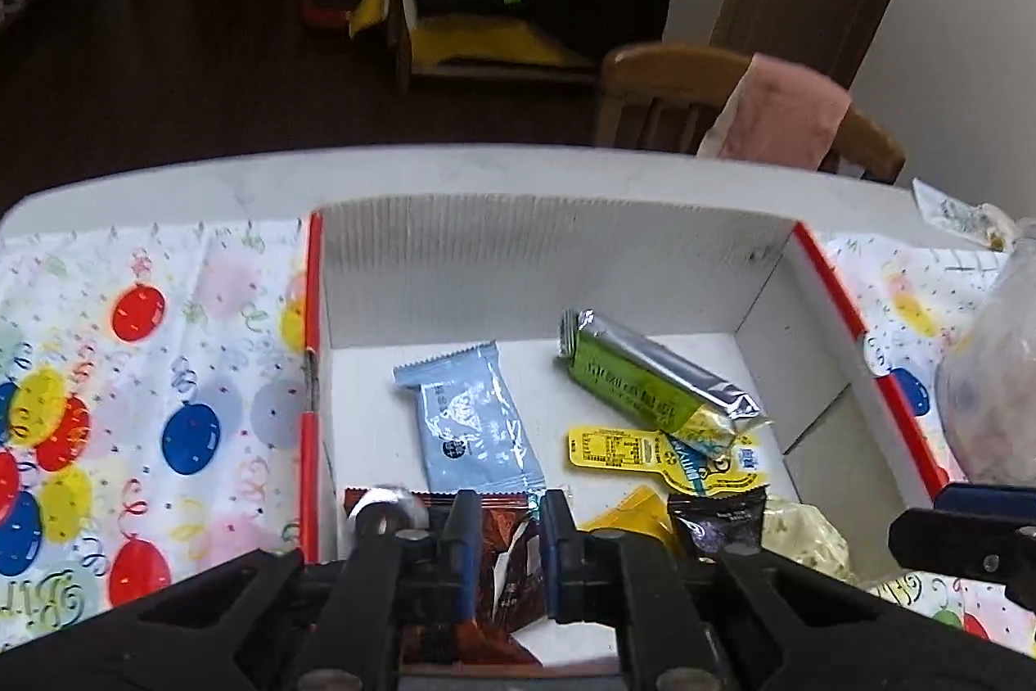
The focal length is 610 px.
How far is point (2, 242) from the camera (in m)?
0.374
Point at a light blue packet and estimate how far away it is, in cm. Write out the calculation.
Position in the image: (473, 432)
Opposite edges: (422, 444), (517, 414)
Span in pixels = √((517 − 422)² + (444 − 414)²) = 100 px
Physical span ≈ 5.4 cm
Depth = focal length × physical span ÷ span in pixels = 610 × 5.4 ÷ 100 = 32.9 cm
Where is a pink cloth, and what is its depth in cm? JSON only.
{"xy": [782, 114], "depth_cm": 72.3}
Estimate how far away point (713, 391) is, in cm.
31.1
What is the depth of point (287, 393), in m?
0.340
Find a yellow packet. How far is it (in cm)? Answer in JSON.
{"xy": [591, 447], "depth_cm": 33.5}
